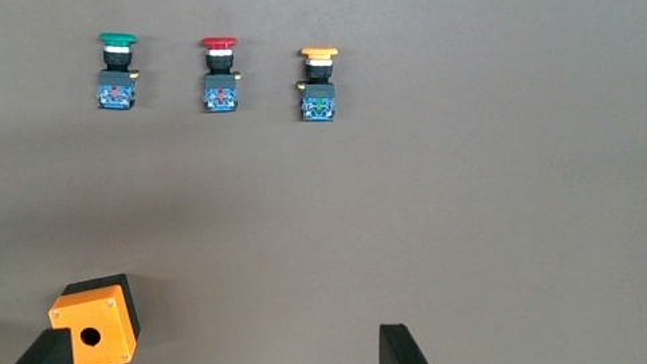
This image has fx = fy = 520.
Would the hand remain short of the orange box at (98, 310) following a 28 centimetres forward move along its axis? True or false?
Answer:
True
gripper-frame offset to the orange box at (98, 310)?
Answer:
Left by 15.7 centimetres / down by 15.8 centimetres / forward by 36.8 centimetres
